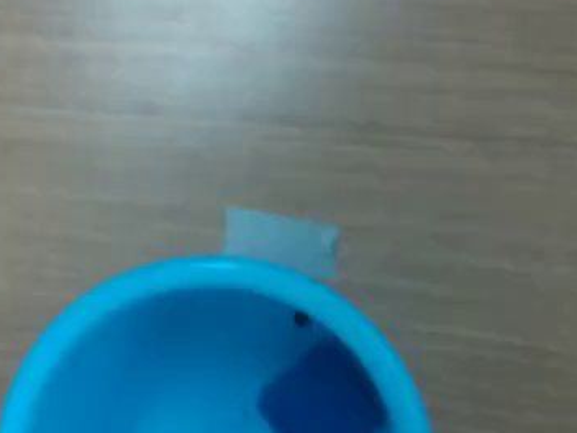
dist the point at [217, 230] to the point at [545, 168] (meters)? 0.097 m.
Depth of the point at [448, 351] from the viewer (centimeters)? 29.5 cm.
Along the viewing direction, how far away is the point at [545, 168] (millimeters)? 293 mm.
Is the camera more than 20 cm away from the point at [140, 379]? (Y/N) Y.
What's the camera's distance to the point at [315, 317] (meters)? 0.222 m.
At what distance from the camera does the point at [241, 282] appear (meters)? 0.222 m.
